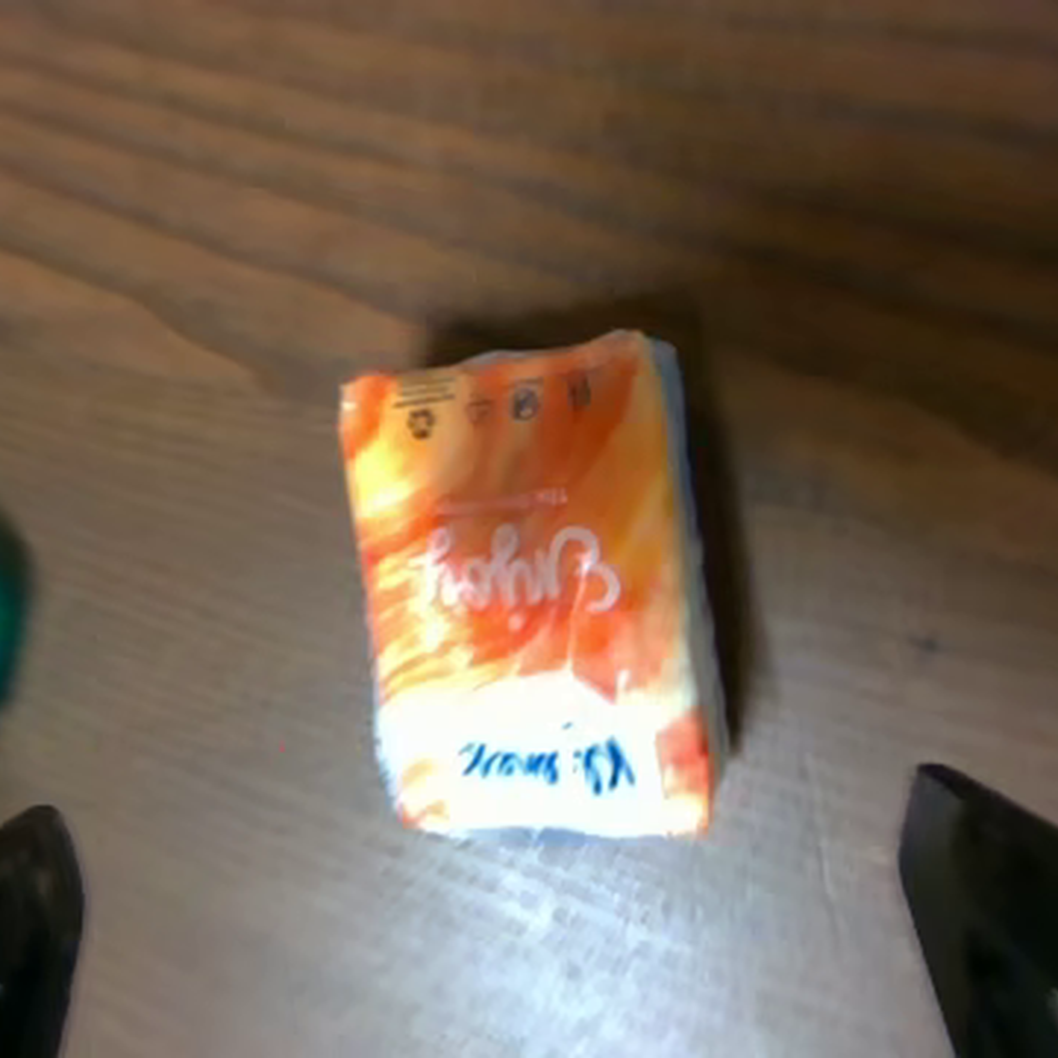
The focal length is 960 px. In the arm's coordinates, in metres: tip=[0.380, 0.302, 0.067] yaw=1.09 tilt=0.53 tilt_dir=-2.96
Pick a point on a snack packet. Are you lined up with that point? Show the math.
Snack packet: at (548, 686)
Going straight down, the gripper lands at: (571, 764)
Offset right in the picture ≈ -0.003 m
Offset up in the picture ≈ 0.011 m
Picture right, in the arm's axes = (cos(yaw), sin(yaw)) = (cos(1.09), sin(1.09)) = (0.462, 0.887)
Picture up, in the arm's axes = (-sin(yaw), cos(yaw)) = (-0.887, 0.462)
Move = offset right · picture right + offset up · picture up = -0.003 · (0.462, 0.887) + 0.011 · (-0.887, 0.462) = (-0.011, 0.002) m
Goal = tip + move = (0.380, 0.302) + (-0.011, 0.002) = (0.369, 0.304) m
Distance to move = √((-0.011)² + 0.002²) = 0.011 m
Lined up (within 0.02 m)? 0.011 < 0.02, so yes
